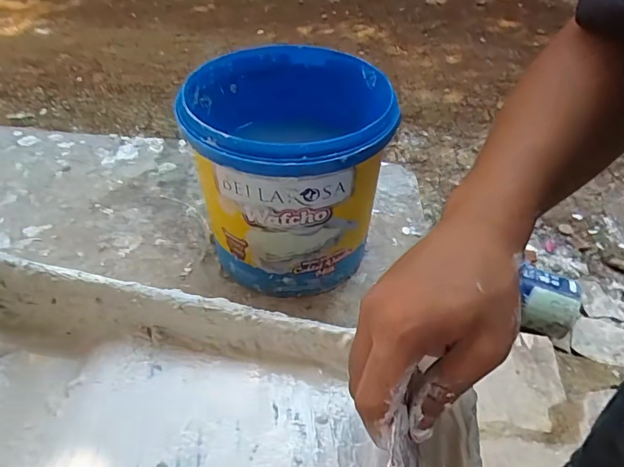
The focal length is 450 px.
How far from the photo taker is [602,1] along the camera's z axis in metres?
0.264

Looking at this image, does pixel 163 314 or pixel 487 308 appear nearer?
pixel 487 308

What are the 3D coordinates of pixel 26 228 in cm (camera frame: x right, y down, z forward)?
(-28.6, -0.5, 45.3)

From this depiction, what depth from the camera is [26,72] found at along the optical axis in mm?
2111

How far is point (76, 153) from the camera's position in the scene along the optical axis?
21.49 inches

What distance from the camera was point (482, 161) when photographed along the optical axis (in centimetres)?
27.4

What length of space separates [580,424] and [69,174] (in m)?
0.955

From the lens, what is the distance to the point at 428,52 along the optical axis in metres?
2.180

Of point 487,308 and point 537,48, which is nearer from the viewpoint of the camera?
point 487,308

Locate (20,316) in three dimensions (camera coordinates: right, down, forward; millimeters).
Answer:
(-222, 63, 344)

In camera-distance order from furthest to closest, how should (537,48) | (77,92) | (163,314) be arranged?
(537,48)
(77,92)
(163,314)

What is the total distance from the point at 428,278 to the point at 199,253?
273 millimetres

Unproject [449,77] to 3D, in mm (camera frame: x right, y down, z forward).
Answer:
(633, -720, 2078)

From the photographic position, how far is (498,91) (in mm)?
2033

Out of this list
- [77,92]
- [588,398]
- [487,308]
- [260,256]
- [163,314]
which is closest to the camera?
[487,308]

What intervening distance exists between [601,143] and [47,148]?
576 millimetres

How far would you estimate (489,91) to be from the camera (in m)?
2.025

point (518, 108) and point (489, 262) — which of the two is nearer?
point (489, 262)

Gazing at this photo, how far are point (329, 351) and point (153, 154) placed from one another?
360mm

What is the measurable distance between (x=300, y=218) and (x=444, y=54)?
7.186ft

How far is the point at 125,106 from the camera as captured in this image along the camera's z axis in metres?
1.894

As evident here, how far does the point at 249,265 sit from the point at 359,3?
2685 millimetres

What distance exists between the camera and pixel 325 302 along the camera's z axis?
0.398 metres
